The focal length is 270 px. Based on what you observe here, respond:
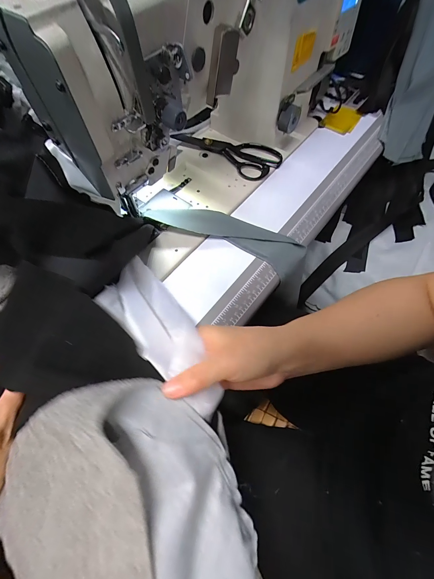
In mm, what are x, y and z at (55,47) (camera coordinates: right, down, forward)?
(-113, -169, 189)

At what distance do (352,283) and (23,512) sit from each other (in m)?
0.610

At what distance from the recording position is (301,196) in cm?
44.2

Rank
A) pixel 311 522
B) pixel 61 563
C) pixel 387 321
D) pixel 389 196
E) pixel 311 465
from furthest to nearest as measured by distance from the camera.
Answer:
pixel 389 196 → pixel 311 465 → pixel 311 522 → pixel 387 321 → pixel 61 563

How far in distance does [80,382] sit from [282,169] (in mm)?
431

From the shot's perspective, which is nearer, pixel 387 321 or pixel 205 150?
pixel 387 321

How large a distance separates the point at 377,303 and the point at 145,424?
0.859ft

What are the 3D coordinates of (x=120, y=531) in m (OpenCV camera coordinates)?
(-0.063, 0.158, 0.177)

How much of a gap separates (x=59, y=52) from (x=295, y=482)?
0.513 meters

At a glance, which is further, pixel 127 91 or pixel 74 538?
pixel 127 91

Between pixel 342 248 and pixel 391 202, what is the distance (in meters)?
0.163

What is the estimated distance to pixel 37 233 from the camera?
0.269 meters

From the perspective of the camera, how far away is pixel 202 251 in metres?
0.398

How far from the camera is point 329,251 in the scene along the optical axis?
2.002 feet

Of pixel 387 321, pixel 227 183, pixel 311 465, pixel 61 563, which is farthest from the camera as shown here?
pixel 227 183

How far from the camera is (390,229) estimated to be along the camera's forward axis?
57.5cm

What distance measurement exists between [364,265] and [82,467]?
1.898ft

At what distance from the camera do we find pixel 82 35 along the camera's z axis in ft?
0.664

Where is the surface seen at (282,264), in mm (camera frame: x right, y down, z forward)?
(92, -36, 381)

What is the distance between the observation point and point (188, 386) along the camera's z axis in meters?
0.222

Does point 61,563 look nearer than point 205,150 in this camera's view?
Yes

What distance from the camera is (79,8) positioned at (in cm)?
19.8

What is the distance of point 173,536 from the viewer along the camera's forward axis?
0.188 m
